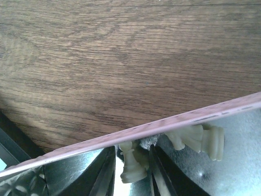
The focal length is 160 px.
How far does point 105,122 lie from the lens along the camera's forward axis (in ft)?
0.365

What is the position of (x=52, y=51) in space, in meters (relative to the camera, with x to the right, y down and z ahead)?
(-0.061, -0.037, 0.125)

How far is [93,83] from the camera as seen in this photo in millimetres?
116

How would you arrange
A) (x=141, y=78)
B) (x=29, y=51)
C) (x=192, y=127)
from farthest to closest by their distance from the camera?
1. (x=29, y=51)
2. (x=141, y=78)
3. (x=192, y=127)

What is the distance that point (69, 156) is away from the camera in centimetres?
6.1

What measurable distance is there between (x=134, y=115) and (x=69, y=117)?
49 millimetres

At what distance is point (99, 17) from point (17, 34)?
7.5 cm

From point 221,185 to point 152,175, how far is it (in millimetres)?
41

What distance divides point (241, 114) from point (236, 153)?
0.074 ft

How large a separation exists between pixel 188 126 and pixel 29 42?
0.453 feet

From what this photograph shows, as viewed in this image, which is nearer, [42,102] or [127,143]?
[127,143]

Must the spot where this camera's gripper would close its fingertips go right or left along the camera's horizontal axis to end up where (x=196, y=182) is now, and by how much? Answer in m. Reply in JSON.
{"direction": "right", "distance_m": 0.038}

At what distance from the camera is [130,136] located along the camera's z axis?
62mm

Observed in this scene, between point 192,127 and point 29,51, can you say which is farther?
point 29,51

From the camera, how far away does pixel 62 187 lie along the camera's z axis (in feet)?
0.359

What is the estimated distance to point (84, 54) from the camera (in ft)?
0.391

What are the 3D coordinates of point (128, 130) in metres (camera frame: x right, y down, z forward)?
(-0.001, 0.021, 0.104)

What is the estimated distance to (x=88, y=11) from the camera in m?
0.122

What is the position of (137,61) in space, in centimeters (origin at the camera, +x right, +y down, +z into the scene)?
(0.5, -2.5, 11.0)

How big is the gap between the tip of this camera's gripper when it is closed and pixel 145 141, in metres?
0.013

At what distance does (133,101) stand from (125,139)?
49 millimetres

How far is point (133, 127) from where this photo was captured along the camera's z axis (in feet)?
0.346

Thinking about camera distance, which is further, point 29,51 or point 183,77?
point 29,51

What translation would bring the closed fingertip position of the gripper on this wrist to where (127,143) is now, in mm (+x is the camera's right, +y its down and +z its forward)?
(-3, -6, 4)

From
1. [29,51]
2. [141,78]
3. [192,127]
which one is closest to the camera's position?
[192,127]

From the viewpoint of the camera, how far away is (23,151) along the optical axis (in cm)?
10.6

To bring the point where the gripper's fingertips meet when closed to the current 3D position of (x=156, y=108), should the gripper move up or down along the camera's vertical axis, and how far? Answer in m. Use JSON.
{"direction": "up", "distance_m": 0.027}
